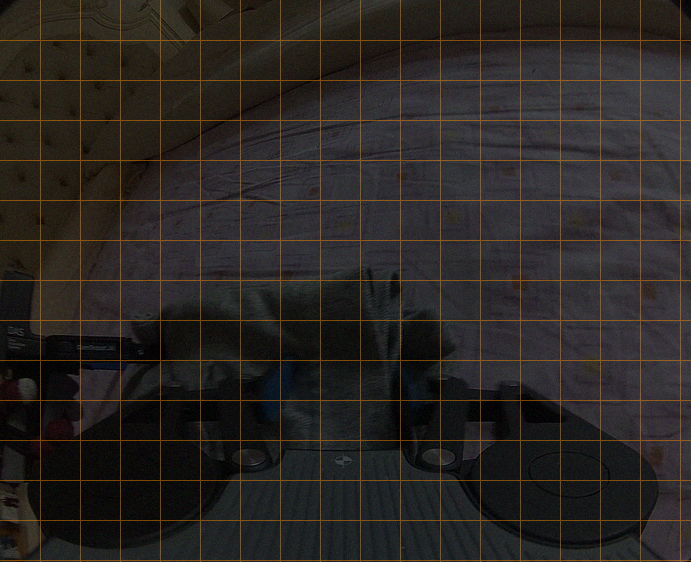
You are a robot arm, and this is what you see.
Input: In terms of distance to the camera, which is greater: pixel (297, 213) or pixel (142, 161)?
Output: Pixel (142, 161)
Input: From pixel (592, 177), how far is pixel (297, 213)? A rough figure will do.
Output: 24 cm
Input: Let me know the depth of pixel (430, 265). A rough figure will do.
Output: 19 cm
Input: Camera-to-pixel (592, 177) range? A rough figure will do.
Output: 16 cm
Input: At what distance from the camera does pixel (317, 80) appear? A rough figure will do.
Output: 43 cm
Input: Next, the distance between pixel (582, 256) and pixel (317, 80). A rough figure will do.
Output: 46 cm
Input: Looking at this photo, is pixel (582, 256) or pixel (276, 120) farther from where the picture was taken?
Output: Pixel (276, 120)
